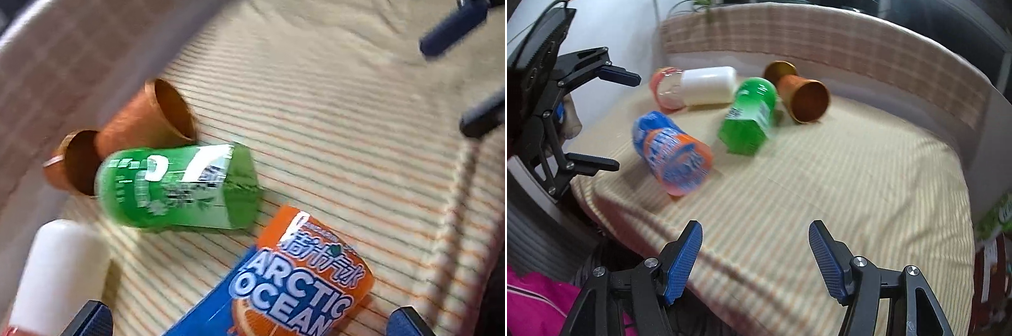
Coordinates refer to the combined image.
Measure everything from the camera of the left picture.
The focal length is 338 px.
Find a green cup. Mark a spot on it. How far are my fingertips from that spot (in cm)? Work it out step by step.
Where the fingertips would meet: pixel (245, 302), depth ≈ 13.1 cm
Green cup: pixel (178, 187), depth ≈ 21.2 cm
Forward = object depth − fingertip depth = 21.2 − 13.1 = 8.1 cm
Right of the fingertips ≈ -4.3 cm
Down from the fingertips ≈ -5.2 cm
Straight-line distance = √(forward² + right² + down²) = √(8.1² + (-4.3)² + (-5.2)²) = 10.5 cm
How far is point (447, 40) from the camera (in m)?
0.162
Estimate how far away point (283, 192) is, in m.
0.243
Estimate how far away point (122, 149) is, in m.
0.288
